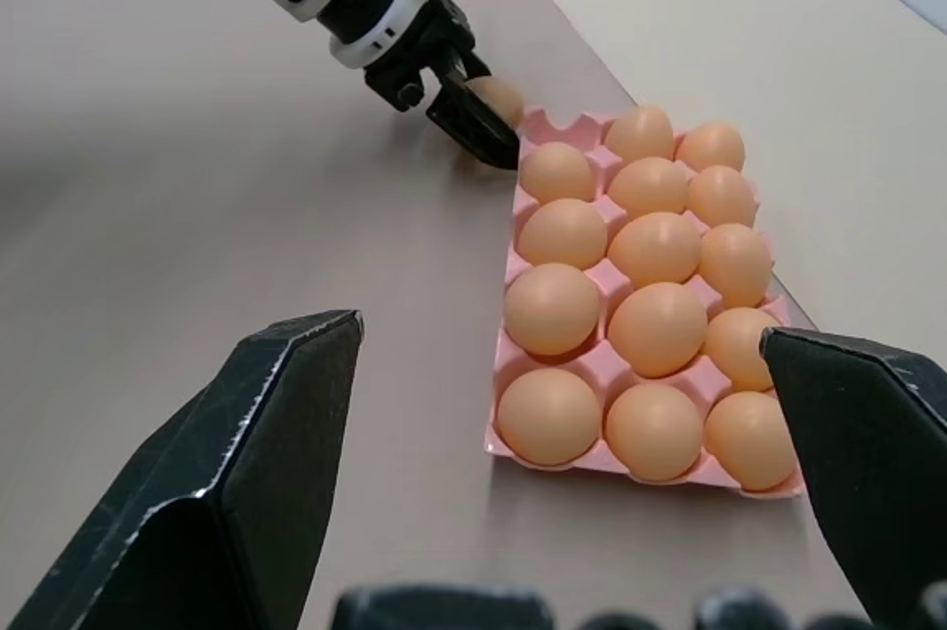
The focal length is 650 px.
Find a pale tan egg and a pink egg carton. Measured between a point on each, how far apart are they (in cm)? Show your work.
Pale tan egg: pixel (657, 327), depth ~ 28.9 cm
Pink egg carton: pixel (596, 360), depth ~ 28.4 cm
Offset across the image ~ 3.1 cm
Depth offset = 28.9 - 28.4 = 0.5 cm
Distance = sqrt(offset across the image**2 + depth offset**2) = sqrt(3.1**2 + 0.5**2) = 3.1 cm
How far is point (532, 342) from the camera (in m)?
0.280
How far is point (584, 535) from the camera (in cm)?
27.1
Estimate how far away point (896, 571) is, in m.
0.071
